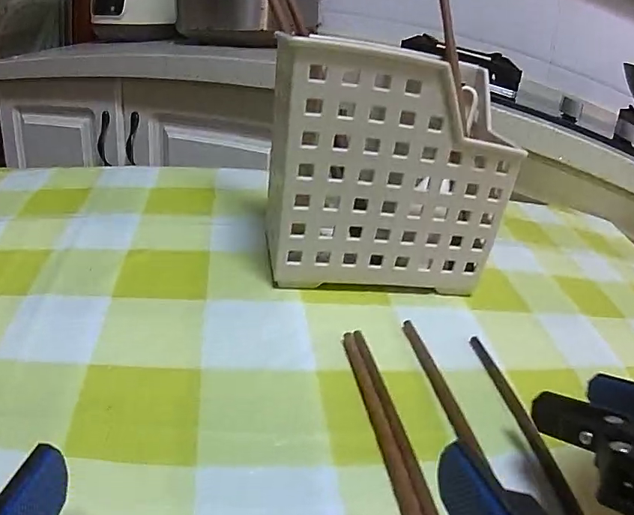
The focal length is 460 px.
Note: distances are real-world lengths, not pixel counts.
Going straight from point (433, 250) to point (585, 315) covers 152 millimetres.
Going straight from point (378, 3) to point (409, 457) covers 1137 millimetres.
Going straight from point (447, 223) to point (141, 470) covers 217 millimetres.
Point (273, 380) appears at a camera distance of 216 millimetres.
